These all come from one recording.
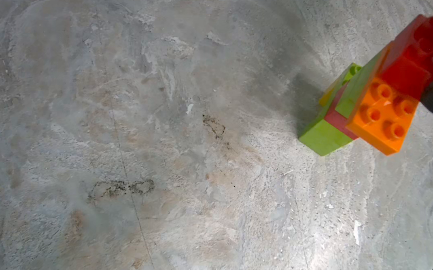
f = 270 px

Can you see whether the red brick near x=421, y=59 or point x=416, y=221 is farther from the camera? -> point x=416, y=221
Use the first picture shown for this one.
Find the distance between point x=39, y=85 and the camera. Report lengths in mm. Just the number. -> 264
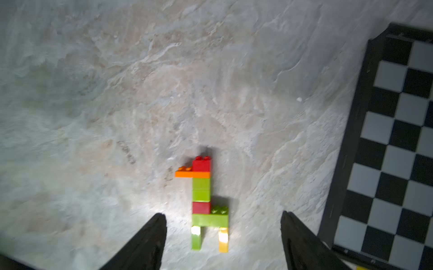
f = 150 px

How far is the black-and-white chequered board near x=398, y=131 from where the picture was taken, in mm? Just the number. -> 239
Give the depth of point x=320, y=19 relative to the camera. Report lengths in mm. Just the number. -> 290
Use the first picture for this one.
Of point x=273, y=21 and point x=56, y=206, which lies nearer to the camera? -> point x=56, y=206
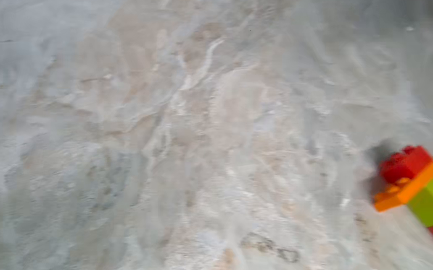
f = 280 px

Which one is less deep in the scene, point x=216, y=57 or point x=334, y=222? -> point x=334, y=222
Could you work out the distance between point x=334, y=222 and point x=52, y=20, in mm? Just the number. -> 371
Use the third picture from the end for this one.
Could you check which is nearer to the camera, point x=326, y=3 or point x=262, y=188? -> point x=262, y=188
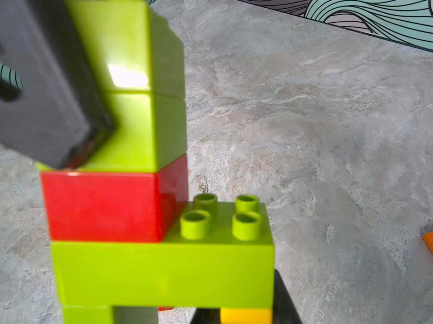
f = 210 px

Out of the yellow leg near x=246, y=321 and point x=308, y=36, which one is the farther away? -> point x=308, y=36
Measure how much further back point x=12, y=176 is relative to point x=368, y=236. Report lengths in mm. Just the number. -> 170
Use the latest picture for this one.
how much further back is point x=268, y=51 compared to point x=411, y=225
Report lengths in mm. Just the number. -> 186
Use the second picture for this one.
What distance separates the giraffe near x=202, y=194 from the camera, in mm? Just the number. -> 267
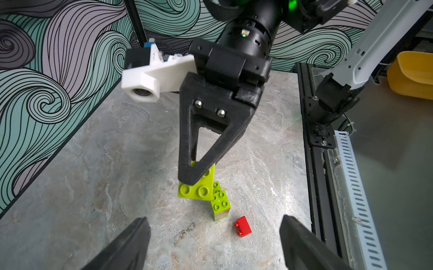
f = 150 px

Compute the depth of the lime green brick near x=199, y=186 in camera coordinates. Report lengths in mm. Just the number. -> 136
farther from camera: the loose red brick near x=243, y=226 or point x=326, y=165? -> point x=326, y=165
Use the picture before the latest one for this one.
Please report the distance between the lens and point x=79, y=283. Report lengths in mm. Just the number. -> 71
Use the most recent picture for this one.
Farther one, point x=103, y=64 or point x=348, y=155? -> point x=103, y=64
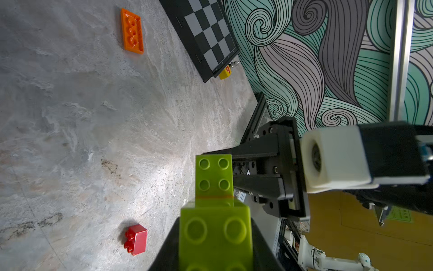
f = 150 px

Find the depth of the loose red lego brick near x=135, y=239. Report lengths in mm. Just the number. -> 241
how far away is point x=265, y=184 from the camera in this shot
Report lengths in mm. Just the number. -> 152
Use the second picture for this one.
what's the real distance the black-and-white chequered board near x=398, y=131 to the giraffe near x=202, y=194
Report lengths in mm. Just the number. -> 330
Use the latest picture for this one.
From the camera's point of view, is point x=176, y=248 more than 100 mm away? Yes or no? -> no
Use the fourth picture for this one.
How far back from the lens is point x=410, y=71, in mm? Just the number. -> 333
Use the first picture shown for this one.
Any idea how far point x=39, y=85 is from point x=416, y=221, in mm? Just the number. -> 395
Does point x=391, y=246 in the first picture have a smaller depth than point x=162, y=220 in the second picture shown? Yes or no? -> no
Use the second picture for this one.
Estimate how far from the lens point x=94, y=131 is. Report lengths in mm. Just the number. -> 317
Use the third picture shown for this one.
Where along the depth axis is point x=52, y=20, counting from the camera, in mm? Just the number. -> 323
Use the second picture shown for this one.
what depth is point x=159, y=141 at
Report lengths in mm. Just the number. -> 307
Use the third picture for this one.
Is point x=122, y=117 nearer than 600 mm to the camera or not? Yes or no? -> yes
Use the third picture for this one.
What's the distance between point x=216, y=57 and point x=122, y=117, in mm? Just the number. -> 132
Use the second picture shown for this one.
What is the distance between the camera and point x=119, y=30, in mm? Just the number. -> 319
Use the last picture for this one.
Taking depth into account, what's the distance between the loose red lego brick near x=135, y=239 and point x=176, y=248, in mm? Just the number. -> 229
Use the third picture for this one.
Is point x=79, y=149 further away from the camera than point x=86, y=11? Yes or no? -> no
